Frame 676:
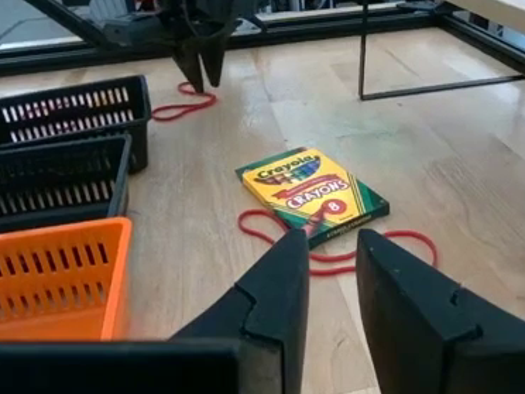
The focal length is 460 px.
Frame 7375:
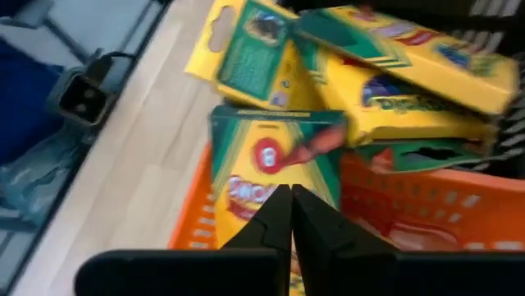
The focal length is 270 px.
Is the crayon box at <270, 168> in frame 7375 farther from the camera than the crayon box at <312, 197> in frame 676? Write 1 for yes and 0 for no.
0
